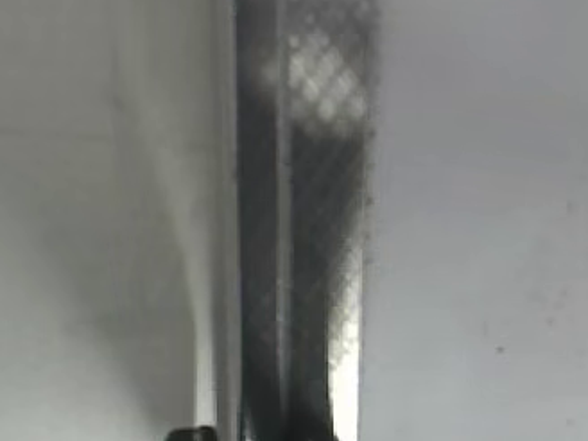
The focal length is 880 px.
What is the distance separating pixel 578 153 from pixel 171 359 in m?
0.057

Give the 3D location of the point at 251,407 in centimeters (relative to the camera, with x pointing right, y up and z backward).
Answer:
(-0.5, -2.5, -11.4)

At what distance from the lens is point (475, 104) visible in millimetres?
103

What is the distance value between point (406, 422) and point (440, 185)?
0.033m

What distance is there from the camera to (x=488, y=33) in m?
0.101

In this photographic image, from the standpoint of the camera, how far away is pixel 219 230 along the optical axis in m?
0.106

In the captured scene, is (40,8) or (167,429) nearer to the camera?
(40,8)

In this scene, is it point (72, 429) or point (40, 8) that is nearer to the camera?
point (40, 8)

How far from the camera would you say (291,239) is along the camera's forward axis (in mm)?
106

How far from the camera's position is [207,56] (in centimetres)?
9.7

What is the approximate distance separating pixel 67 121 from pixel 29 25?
0.012 m

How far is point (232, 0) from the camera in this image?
9.5 cm

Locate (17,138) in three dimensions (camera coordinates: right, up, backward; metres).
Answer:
(-0.033, 0.010, -0.104)

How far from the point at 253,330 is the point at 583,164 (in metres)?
0.044

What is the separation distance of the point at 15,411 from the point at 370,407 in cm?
4.8

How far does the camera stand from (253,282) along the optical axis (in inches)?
4.22

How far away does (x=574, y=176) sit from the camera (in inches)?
4.27

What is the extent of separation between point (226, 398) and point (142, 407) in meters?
0.013

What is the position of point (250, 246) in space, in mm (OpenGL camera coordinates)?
(-5, -3, -106)

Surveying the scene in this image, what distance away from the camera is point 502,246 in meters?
0.110
